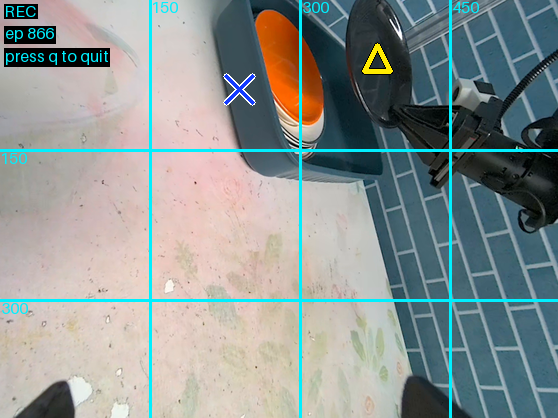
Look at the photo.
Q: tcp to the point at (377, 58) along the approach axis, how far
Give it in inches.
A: 15.2
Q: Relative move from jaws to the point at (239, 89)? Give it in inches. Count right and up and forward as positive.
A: (0.3, 0.6, 14.1)
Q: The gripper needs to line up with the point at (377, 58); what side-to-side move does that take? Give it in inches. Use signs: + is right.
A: 7.2
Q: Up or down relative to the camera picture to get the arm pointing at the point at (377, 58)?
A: up
